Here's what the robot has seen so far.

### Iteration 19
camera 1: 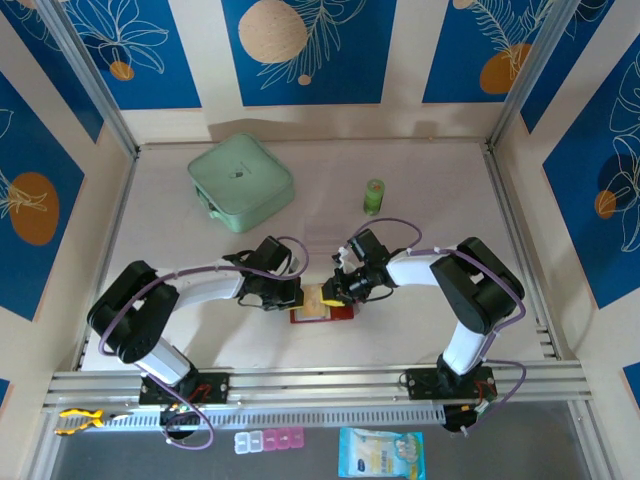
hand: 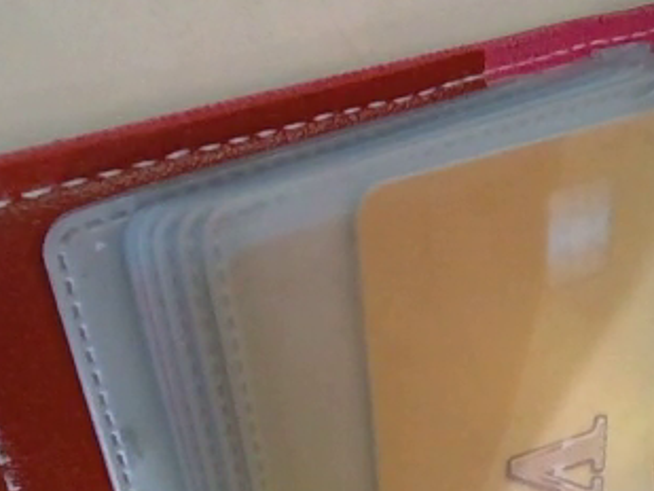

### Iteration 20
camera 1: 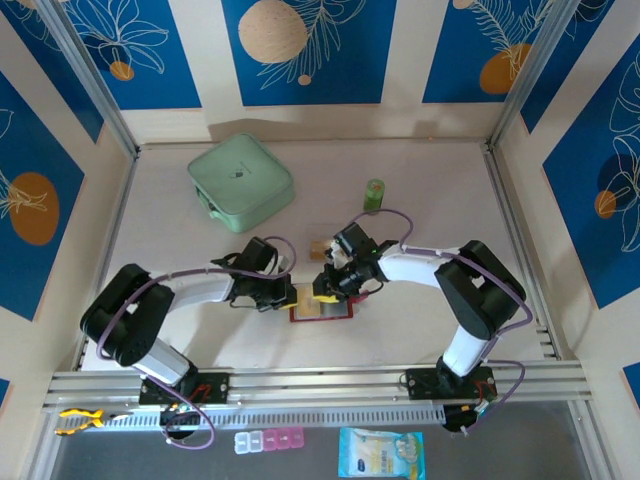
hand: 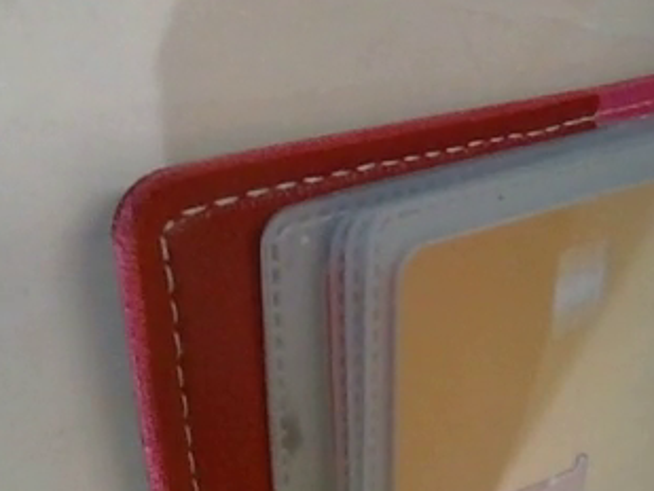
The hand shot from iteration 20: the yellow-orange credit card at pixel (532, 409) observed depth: 99 mm.
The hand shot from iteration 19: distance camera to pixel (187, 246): 68 mm.
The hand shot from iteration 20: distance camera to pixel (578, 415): 106 mm.
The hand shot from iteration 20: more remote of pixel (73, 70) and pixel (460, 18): Pixel (460, 18).
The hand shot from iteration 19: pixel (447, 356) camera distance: 83 mm.
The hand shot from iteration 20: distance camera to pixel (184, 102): 69 mm.
